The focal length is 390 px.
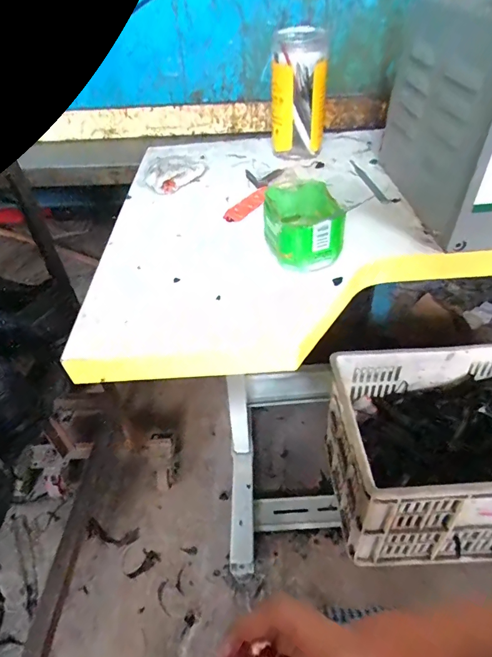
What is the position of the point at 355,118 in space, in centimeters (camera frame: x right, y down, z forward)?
(25.1, -48.3, 88.8)

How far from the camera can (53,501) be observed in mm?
1026

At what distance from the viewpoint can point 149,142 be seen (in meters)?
0.932

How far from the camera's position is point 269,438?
3.576ft

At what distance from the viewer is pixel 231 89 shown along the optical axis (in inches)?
33.64

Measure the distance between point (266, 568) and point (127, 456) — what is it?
427 millimetres

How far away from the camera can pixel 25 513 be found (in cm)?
100.1

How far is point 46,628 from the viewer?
1.909ft

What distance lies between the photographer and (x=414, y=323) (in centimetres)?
152.3

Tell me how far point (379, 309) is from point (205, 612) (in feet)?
3.771

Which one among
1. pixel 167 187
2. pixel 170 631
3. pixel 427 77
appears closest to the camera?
pixel 427 77

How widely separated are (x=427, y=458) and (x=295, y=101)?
0.735 m

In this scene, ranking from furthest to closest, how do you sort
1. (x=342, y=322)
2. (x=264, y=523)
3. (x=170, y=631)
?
(x=342, y=322) → (x=264, y=523) → (x=170, y=631)

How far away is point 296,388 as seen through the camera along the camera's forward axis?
1.010m

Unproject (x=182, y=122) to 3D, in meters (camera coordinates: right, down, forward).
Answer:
(-0.147, -0.474, 0.890)

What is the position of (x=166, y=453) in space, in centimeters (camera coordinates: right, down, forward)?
(-20.6, 32.5, 100.7)

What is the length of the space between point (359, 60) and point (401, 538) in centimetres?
97.1

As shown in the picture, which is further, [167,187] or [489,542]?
[489,542]

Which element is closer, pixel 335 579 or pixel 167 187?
pixel 167 187

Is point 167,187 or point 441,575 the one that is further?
point 441,575

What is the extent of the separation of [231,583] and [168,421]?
0.406 meters

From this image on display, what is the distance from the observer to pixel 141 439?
3.293 feet

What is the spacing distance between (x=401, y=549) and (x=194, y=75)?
1.117 m
